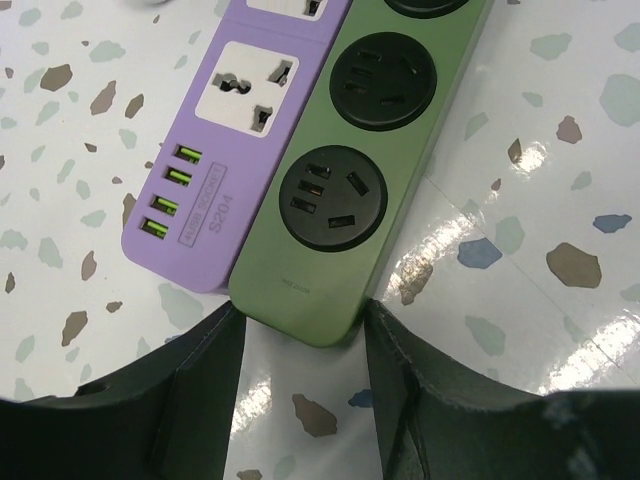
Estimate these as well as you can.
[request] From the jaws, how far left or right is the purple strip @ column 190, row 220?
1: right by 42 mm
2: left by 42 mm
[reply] 2: left by 42 mm
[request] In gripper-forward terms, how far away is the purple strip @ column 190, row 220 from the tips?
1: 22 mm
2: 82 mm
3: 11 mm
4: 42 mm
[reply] 1: 22 mm
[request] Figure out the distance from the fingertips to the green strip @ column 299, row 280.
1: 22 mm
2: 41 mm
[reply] 1: 22 mm
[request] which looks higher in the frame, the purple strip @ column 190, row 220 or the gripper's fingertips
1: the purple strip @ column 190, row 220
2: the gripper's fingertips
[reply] 1: the purple strip @ column 190, row 220
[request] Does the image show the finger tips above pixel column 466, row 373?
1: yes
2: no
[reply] 1: yes
